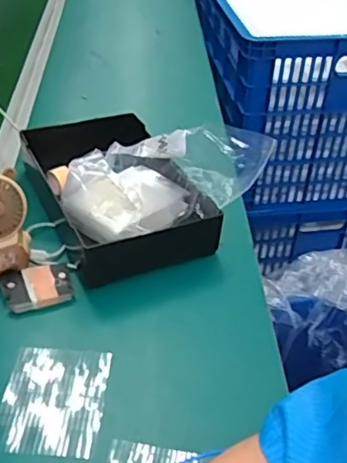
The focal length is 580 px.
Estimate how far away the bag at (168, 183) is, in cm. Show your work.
Edges: (59, 198), (275, 151)
True size ≈ 25.6 cm
Apparent size = √((275 - 59)² + (198 - 151)²) = 221 px
Depth = focal length × true size / apparent size = 580 × 25.6 / 221 = 67.2 cm
